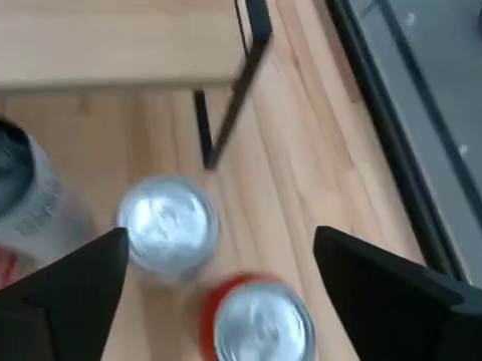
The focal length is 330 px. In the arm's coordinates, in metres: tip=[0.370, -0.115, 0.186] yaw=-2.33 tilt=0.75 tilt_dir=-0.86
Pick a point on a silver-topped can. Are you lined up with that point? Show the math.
Silver-topped can: pixel (168, 223)
Going straight down, the gripper lands at: (197, 267)
Error right in the image ≈ -0.019 m
Error up in the image ≈ 0.022 m
Image right, in the arm's axes = (cos(yaw), sin(yaw)) = (cos(-2.33), sin(-2.33)) = (-0.688, -0.725)
Image up, in the arm's axes = (-sin(yaw), cos(yaw)) = (0.725, -0.688)
Move = error right · image right + error up · image up = -0.019 · (-0.688, -0.725) + 0.022 · (0.725, -0.688) = (0.029, -0.001) m
New position = tip + move = (0.370, -0.115) + (0.029, -0.001) = (0.399, -0.116) m
Length of the move = √(0.029² + (-0.001)²) = 0.029 m
Lined up (within 0.02 m)? 0.029 ≥ 0.02, so no
